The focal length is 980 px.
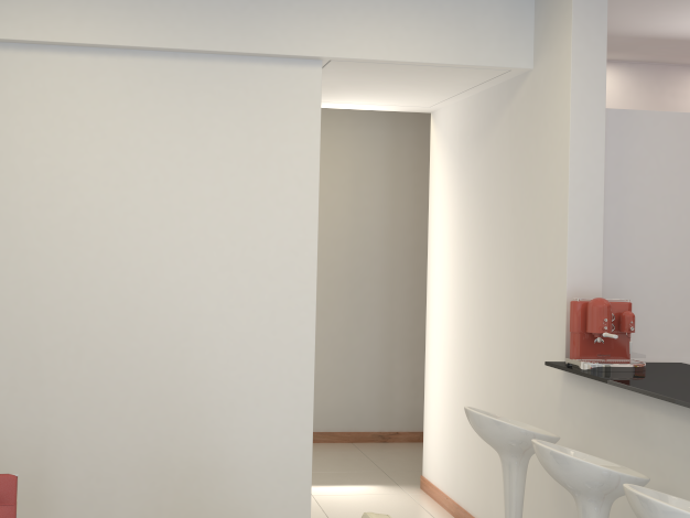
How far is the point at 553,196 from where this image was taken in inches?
202

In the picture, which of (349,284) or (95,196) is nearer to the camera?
(95,196)

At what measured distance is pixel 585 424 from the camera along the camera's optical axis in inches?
187

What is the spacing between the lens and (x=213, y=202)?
5132 mm

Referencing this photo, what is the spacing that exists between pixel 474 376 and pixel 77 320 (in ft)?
8.38

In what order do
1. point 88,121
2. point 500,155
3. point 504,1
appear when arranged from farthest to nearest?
1. point 500,155
2. point 504,1
3. point 88,121

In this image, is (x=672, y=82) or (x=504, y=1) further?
(x=672, y=82)

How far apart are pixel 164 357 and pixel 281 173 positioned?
1.16 metres

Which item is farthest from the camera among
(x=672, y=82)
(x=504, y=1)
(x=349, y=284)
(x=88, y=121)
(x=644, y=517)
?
(x=349, y=284)

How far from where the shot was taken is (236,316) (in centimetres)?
517

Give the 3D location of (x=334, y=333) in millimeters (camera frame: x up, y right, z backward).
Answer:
(-667, -98, -8810)

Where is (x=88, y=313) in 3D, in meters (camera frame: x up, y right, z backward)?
(-0.28, -1.33, -5.00)

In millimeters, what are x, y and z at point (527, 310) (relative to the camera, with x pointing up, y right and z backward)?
(-279, 996, -5437)

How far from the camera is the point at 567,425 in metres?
4.94

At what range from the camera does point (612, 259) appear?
205 inches

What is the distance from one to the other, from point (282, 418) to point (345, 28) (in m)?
2.11

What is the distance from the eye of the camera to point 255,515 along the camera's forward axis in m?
5.21

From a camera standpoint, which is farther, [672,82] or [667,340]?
[672,82]

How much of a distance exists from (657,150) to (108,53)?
115 inches

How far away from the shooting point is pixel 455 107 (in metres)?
6.68

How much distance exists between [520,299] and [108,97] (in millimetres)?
2510

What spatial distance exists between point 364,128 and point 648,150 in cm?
391

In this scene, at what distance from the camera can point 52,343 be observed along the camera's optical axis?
497 cm
